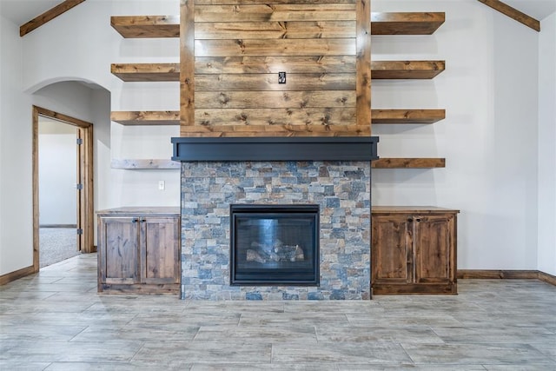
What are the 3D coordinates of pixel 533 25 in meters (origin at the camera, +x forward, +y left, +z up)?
(4.27, -3.20, 2.00)

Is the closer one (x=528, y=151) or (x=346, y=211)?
(x=346, y=211)

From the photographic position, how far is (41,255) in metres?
5.60

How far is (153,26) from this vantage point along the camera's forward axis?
397 cm

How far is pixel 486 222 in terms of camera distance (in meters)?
4.34

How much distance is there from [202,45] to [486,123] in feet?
11.7

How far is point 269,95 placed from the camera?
362 centimetres

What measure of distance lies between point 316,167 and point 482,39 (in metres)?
2.81

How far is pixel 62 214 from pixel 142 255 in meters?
6.88

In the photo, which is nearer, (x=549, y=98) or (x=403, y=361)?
(x=403, y=361)

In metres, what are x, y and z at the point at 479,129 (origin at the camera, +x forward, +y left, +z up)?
(4.32, -2.54, 0.70)

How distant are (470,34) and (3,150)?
5962 millimetres

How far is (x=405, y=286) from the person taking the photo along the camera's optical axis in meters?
3.71

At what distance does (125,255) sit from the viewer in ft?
12.2

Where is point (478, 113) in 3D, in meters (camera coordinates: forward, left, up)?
(4.32, -2.53, 0.91)

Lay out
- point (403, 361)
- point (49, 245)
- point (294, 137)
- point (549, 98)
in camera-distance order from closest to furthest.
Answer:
point (403, 361), point (294, 137), point (549, 98), point (49, 245)

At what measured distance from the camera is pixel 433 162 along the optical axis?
417 centimetres

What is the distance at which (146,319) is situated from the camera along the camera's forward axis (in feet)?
10.1

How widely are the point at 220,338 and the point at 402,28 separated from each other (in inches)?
153

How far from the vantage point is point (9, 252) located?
4219 millimetres

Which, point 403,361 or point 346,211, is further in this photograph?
point 346,211

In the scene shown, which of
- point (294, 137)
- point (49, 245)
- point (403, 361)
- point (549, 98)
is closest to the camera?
point (403, 361)

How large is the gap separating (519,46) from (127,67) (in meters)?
4.83
